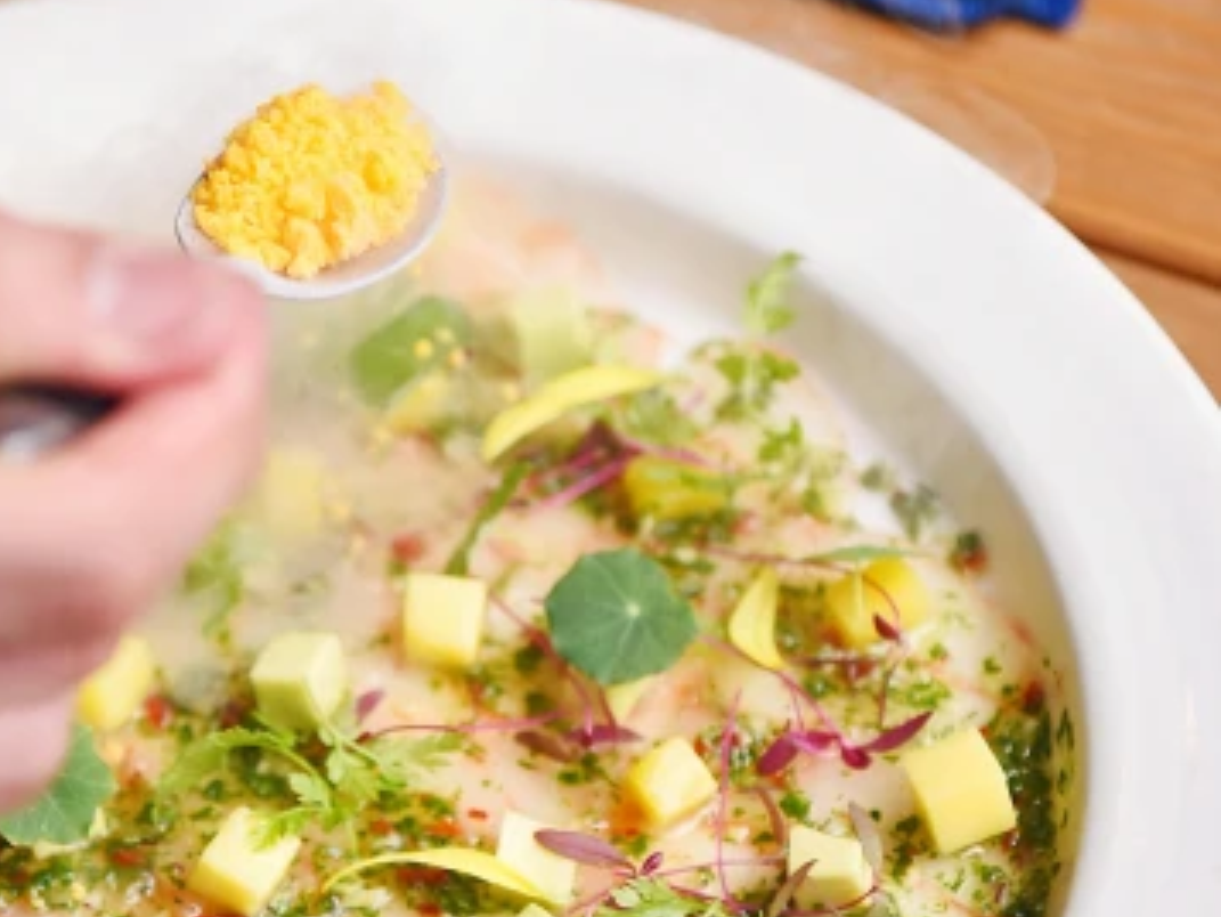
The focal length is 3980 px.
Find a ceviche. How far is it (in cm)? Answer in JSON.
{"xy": [367, 908], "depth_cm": 52.6}
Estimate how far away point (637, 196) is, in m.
0.59
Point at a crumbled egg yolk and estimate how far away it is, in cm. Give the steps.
Position in the image: (316, 179)
Opposite edges: (200, 227), (425, 131)
Apparent size = √((425 - 200)² + (227 - 131)²) = 245 px
Real size ≈ 3.4 cm
Distance = focal length × real size / apparent size = 3980 × 3.4 / 245 = 55.2 cm
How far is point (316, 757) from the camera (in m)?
0.54
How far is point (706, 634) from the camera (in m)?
0.55
